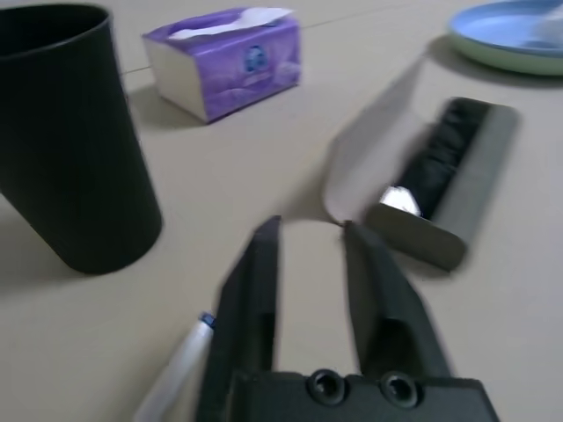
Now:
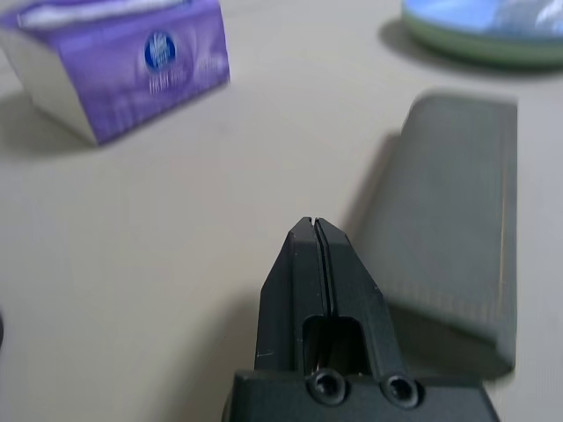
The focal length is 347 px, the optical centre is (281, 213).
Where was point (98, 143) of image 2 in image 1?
[208, 122]
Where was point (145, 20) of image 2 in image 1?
[248, 36]
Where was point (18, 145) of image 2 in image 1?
[151, 121]
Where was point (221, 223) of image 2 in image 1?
[294, 176]
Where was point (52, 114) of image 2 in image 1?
[173, 101]
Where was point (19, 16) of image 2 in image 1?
[167, 34]
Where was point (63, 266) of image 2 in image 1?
[192, 194]
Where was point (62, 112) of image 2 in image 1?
[183, 100]
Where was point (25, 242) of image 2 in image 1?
[166, 179]
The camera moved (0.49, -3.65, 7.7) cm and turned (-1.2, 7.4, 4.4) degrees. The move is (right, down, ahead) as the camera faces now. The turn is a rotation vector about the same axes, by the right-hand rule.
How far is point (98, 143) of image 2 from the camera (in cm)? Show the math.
In image 1: (208, 122)
Lens distortion: small
Without the rotation = (208, 122) rotated by (1.2, -7.4, -4.4) degrees = (152, 118)
Shift in x = 152 − 98 = 54 px
Pixels from centre = 152 − 281 = -129 px
Depth = (focal length × move right − pixels from centre × move ahead) / shift = (347 × 0.49 − (-129) × 7.7) / 54 = (170.03 − (-993.3)) / 54 = 1163.33 / 54 = 21.5 cm
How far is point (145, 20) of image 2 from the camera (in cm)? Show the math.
In image 1: (248, 36)
Lens distortion: small
Without the rotation = (248, 36) rotated by (1.2, -7.4, -4.4) degrees = (187, 27)
Shift in x = 187 − 145 = 42 px
Pixels from centre = 187 − 281 = -94 px
Depth = (focal length × move right − pixels from centre × move ahead) / shift = (347 × 0.49 − (-94) × 7.7) / 42 = (170.03 − (-723.8)) / 42 = 893.83 / 42 = 21.3 cm
